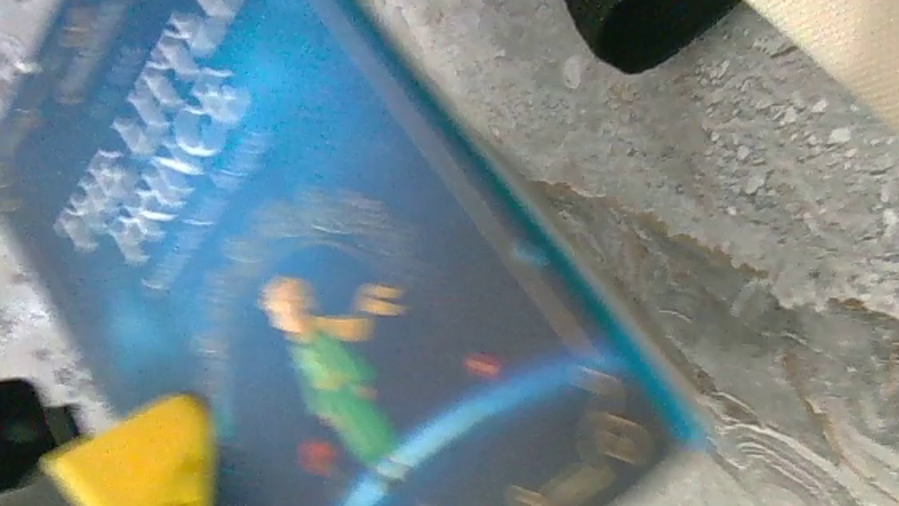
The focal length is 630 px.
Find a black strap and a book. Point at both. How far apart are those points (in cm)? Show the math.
Black strap: pixel (634, 28), depth ≈ 13.5 cm
Book: pixel (261, 224), depth ≈ 15.5 cm
Difference in the image plane ≈ 9.7 cm
Depth difference = 15.5 − 13.5 = 2.0 cm
Distance = √(difference in the image plane² + depth difference²) = √(9.7² + 2.0²) = 9.9 cm
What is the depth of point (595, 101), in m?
0.188
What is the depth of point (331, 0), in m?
0.137
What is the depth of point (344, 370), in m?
0.147
